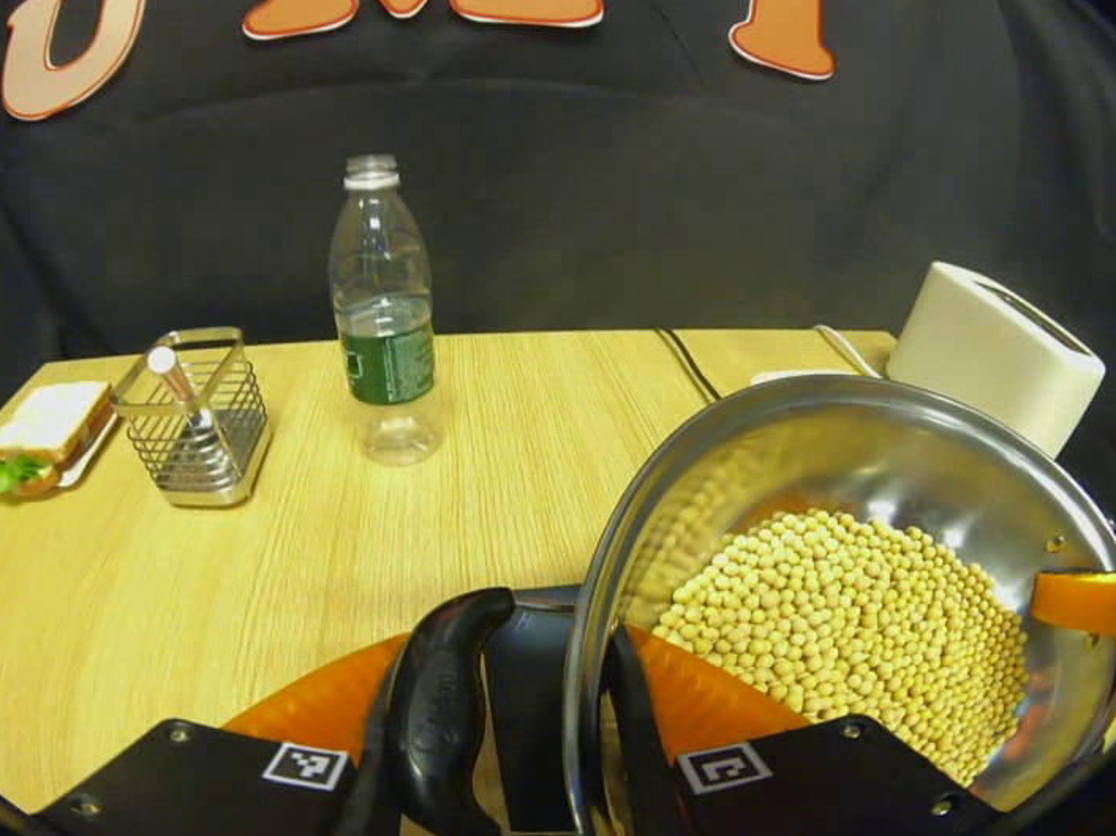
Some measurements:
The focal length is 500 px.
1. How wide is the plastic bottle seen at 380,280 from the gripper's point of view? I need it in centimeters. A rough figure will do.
6
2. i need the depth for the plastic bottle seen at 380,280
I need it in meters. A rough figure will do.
0.28
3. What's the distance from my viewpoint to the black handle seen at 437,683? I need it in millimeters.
102
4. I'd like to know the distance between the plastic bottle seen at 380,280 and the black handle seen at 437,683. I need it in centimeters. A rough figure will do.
25
